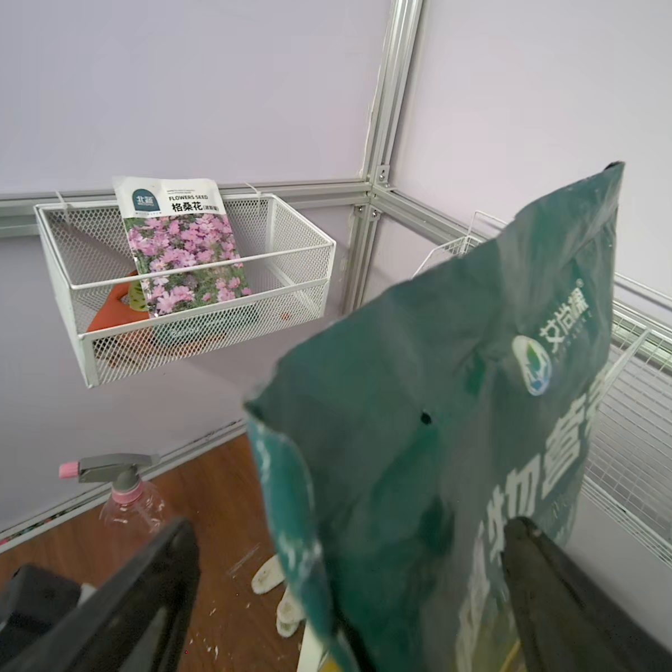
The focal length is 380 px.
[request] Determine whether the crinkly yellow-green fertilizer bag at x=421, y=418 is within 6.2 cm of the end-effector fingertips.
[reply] yes
